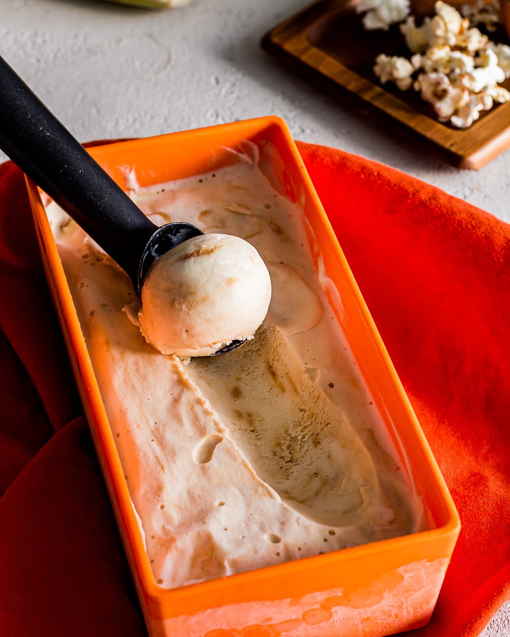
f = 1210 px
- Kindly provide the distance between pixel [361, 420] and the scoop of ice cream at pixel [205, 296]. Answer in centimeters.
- ~7.8 cm
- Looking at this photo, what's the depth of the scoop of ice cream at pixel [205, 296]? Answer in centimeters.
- 47.3 cm from the camera.
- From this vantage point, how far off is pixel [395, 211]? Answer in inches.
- Around 22.7 in.
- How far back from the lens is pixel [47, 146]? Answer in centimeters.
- Its depth is about 49.8 cm.
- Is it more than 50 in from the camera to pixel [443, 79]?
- no
